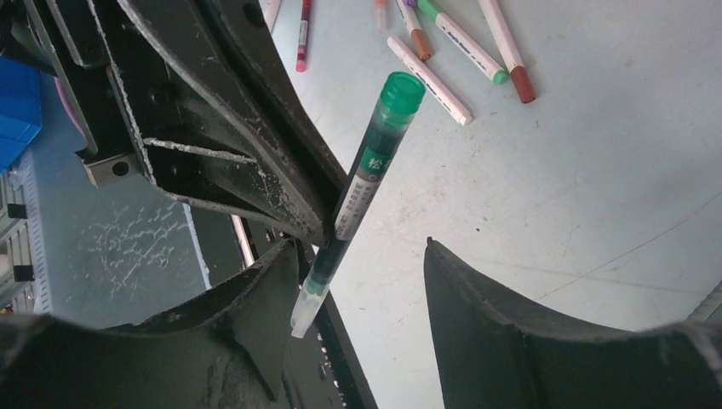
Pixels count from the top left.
(1) Looking at this frame, how far are the fingertips from the green pen seen at (479, 57) (m)? Round it.
Solution: The gap is 0.25 metres.
(2) The pink pen seen at (304, 47): still ahead of the fingertips after they advance 0.7 metres in the direction they face?
Solution: nope
(3) How far is the pink pen seen at (304, 47) displaced sideways from the gripper fingers (m)? Round it.
Solution: About 0.07 metres to the left, I think.
